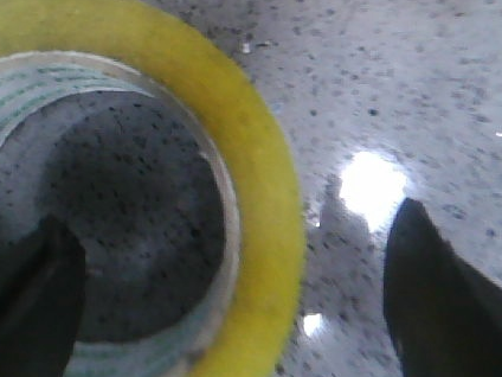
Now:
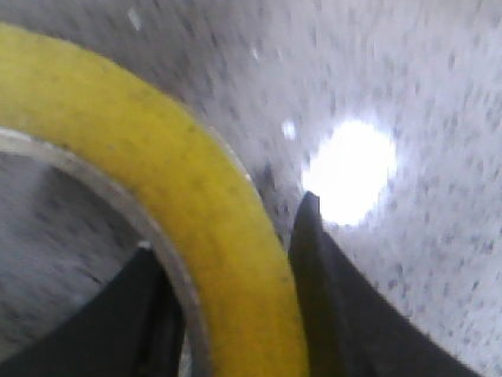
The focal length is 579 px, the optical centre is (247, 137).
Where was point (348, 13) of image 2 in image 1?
[327, 9]
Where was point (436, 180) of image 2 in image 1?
[410, 155]
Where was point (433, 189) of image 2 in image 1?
[407, 163]
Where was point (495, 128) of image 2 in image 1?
[461, 108]
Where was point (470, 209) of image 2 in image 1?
[441, 181]
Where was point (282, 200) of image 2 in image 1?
hidden
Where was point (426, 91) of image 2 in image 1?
[398, 76]
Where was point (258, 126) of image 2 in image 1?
hidden
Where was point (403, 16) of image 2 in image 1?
[375, 11]
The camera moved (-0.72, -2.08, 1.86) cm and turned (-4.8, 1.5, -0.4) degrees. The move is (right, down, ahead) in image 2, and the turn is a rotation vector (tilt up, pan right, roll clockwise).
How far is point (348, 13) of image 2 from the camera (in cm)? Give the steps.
In image 1: (327, 9)
Lens distortion: small
Without the rotation = (327, 9) rotated by (4.8, -1.5, 0.4) degrees = (314, -42)
Shift in y = -42 - 13 = -55 px
Pixels from centre = -42 - 137 = -179 px
Depth = (focal length * move down - pixels from centre * move ahead) / shift = (579 * (-2.08) - (-179) * 1.86) / (-55) = (-1204.32 - (-332.94)) / (-55) = -871.38 / (-55) = 15.8 cm
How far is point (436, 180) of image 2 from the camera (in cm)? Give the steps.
In image 1: (410, 155)
Lens distortion: small
Without the rotation = (410, 155) rotated by (4.8, -1.5, 0.4) degrees = (394, 108)
Shift in y = 108 - 180 = -72 px
Pixels from centre = 108 - 137 = -29 px
Depth = (focal length * move down - pixels from centre * move ahead) / shift = (579 * (-2.08) - (-29) * 1.86) / (-72) = (-1204.32 - (-53.94)) / (-72) = -1150.38 / (-72) = 16.0 cm
